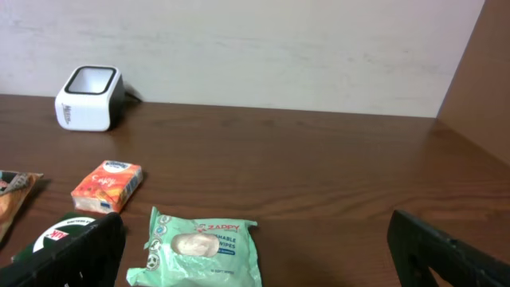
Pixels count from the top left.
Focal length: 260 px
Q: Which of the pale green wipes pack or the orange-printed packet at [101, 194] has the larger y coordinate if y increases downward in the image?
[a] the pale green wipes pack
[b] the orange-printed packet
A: [a] the pale green wipes pack
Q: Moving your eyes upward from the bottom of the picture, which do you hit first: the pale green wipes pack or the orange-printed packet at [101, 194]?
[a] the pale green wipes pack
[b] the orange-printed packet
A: [a] the pale green wipes pack
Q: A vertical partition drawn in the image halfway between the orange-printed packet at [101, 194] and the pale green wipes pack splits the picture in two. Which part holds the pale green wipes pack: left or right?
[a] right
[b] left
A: [a] right
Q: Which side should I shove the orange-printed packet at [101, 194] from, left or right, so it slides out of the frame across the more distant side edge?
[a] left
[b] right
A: [a] left
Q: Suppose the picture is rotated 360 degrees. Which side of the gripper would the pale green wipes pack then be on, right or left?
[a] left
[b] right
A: [a] left
